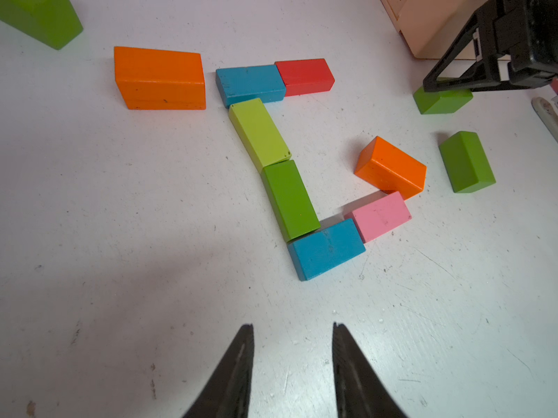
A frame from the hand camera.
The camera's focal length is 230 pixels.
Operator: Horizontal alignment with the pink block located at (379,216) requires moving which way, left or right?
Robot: right
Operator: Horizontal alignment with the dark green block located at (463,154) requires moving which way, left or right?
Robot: right
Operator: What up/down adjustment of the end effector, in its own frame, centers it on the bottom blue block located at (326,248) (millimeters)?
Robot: 25 millimetres down
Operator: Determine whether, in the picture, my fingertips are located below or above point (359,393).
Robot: above
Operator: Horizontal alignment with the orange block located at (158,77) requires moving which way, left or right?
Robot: left
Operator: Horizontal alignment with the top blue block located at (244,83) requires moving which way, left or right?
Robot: left
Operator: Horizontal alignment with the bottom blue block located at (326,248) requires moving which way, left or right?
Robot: right
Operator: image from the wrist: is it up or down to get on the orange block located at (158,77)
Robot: up
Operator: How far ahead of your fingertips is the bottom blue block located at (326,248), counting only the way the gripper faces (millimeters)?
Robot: 89 millimetres
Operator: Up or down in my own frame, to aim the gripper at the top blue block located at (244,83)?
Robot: up
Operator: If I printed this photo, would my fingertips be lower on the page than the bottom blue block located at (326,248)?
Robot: yes
